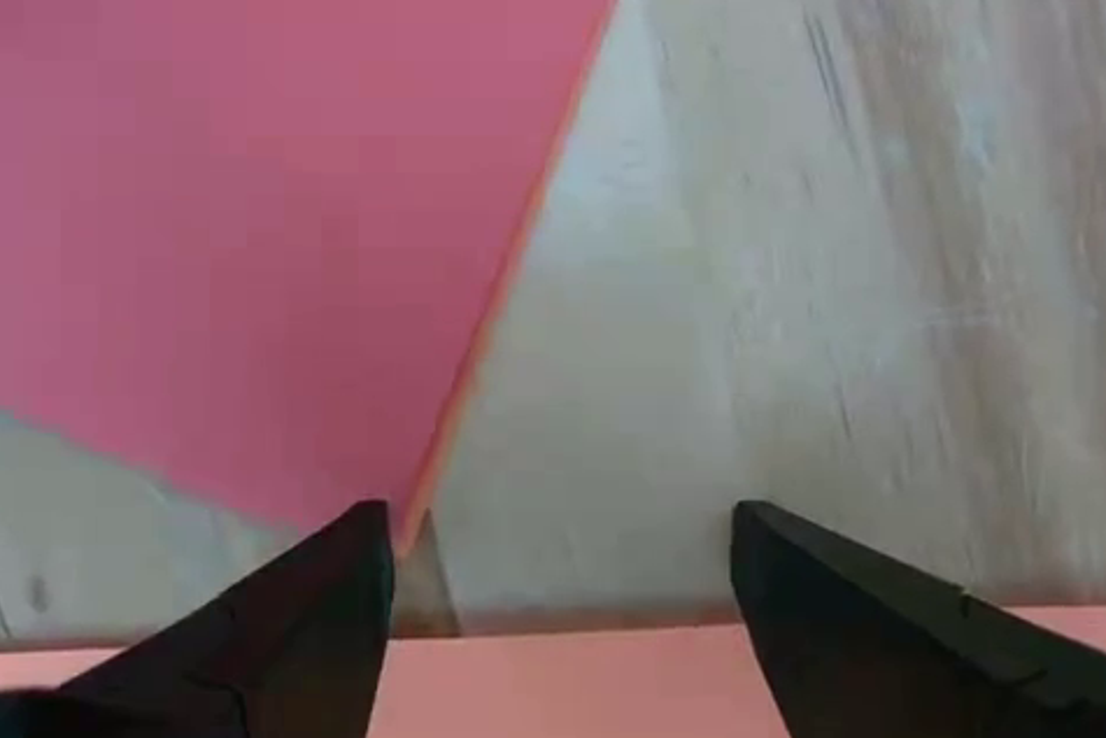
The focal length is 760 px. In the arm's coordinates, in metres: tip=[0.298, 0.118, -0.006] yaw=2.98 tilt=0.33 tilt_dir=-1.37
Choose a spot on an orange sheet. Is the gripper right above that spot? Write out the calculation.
Orange sheet: pixel (604, 727)
Spot straight below the gripper: (578, 539)
Error right in the image ~ 0.003 m
Error up in the image ~ -0.027 m
Image right, in the arm's axes = (cos(yaw), sin(yaw)) = (cos(2.98), sin(2.98)) = (-0.987, 0.161)
Image up, in the arm's axes = (-sin(yaw), cos(yaw)) = (-0.161, -0.987)
Move = error right * image right + error up * image up = 0.003 * (-0.987, 0.161) + (-0.027) * (-0.161, -0.987) = (0.001, 0.027) m
New position = tip + move = (0.298, 0.118) + (0.001, 0.027) = (0.299, 0.145) m
Distance to move = sqrt(0.001**2 + 0.027**2) = 0.027 m
Lined up (within 0.02 m)? 0.027 >= 0.02, so no
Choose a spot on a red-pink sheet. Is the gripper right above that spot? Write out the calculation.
Red-pink sheet: pixel (147, 199)
Spot straight below the gripper: (578, 539)
Error right in the image ~ -0.063 m
Error up in the image ~ 0.049 m
Image right, in the arm's axes = (cos(yaw), sin(yaw)) = (cos(2.98), sin(2.98)) = (-0.987, 0.161)
Image up, in the arm's axes = (-sin(yaw), cos(yaw)) = (-0.161, -0.987)
Move = error right * image right + error up * image up = -0.063 * (-0.987, 0.161) + 0.049 * (-0.161, -0.987) = (0.054, -0.059) m
New position = tip + move = (0.298, 0.118) + (0.054, -0.059) = (0.352, 0.059) m
Distance to move = sqrt(0.054**2 + (-0.059)**2) = 0.080 m
Lined up (within 0.02 m)? 0.080 >= 0.02, so no
